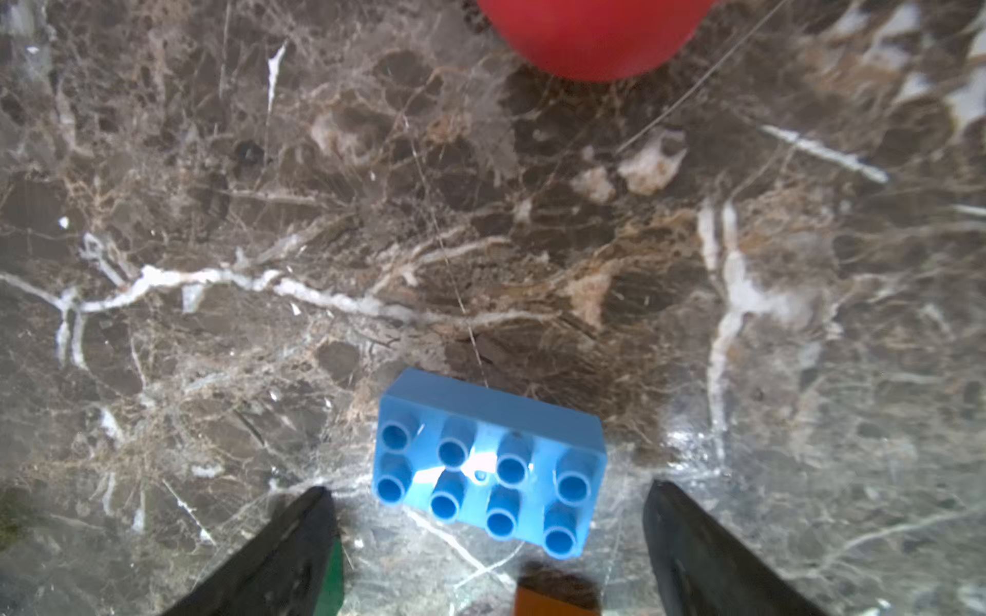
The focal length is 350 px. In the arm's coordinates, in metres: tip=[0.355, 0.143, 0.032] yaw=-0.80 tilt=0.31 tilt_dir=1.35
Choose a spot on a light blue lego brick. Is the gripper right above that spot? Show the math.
Light blue lego brick: at (491, 458)
Going straight down, the gripper lands at: (493, 503)
Gap right in the picture ≈ -0.001 m
Gap up in the picture ≈ 0.012 m
Picture right, in the arm's axes = (cos(yaw), sin(yaw)) = (cos(-0.80), sin(-0.80)) = (0.697, -0.717)
Picture up, in the arm's axes = (-sin(yaw), cos(yaw)) = (0.717, 0.697)
Move = gap right × picture right + gap up × picture up = -0.001 × (0.697, -0.717) + 0.012 × (0.717, 0.697) = (0.008, 0.009) m
Goal = tip + move = (0.355, 0.143) + (0.008, 0.009) = (0.363, 0.152) m
Distance to move = √(0.008² + 0.009²) = 0.012 m
Lined up (within 0.02 m)? 0.012 < 0.02, so yes
